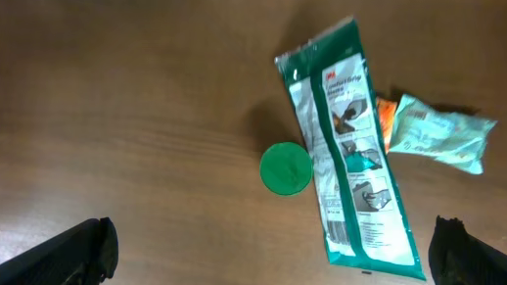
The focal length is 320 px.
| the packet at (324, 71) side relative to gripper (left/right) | Right |
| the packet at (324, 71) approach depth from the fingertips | 12.8 in |
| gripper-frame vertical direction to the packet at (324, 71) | Down |
